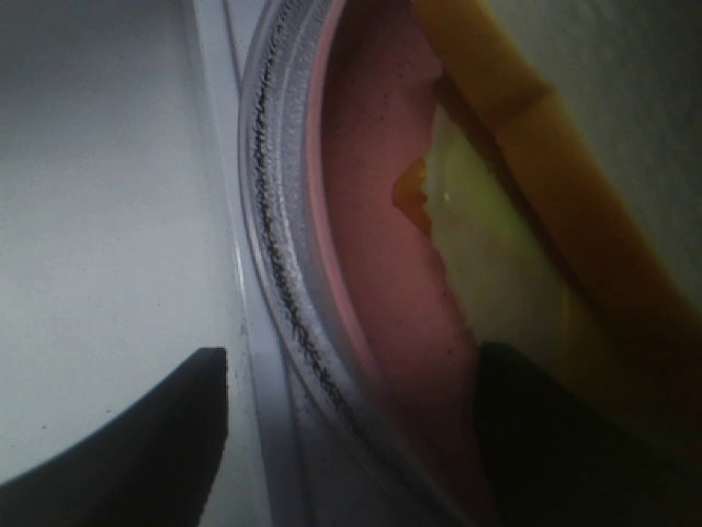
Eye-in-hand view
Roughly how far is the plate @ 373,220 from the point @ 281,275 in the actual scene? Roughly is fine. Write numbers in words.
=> three centimetres
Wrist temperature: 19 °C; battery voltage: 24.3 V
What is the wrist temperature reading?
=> The wrist temperature is 19 °C.
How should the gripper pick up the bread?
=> Gently, without squashing it.
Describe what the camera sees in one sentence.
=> A sandwich-like item with a pale green filling sits on a round pink plate with a patterned silvery-grey rim, on a light surface, with two dark gripper fingers at the bottom of the view.
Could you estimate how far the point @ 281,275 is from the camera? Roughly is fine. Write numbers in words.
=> fourteen centimetres
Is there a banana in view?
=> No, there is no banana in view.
